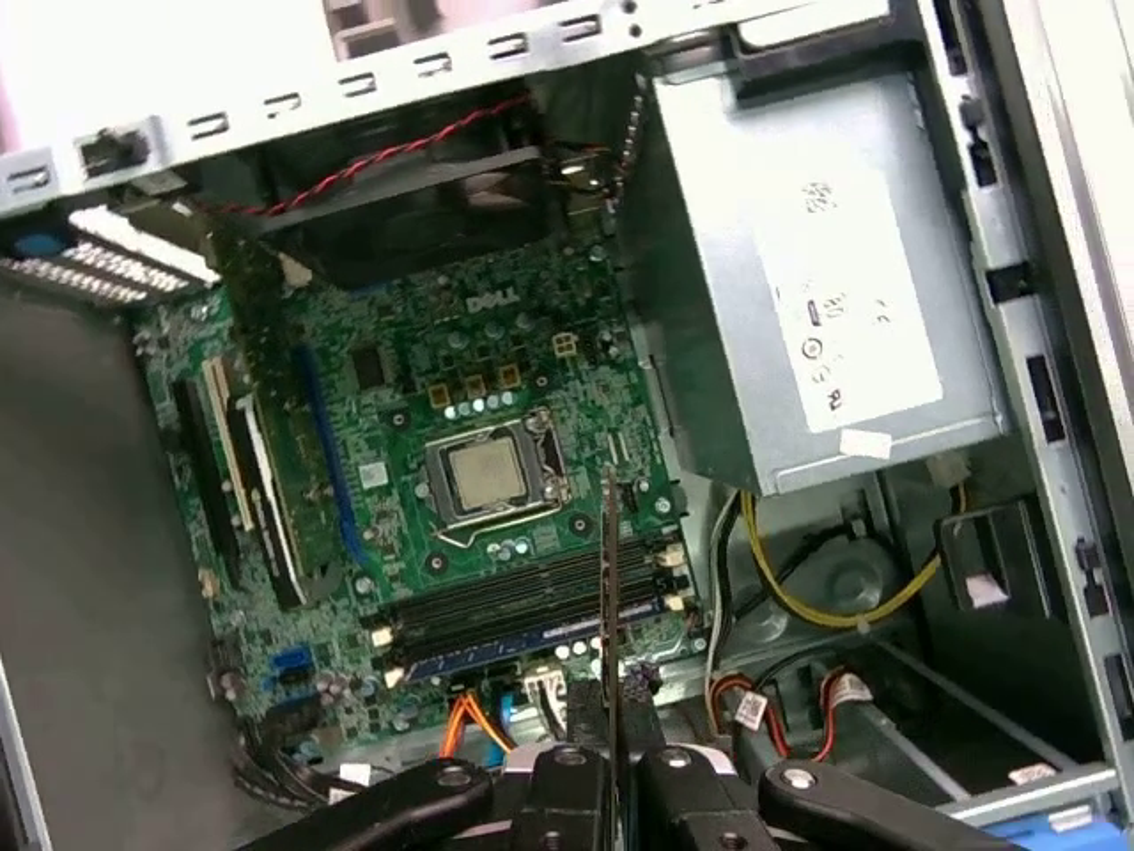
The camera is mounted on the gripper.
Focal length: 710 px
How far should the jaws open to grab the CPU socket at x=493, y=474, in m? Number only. 0.047
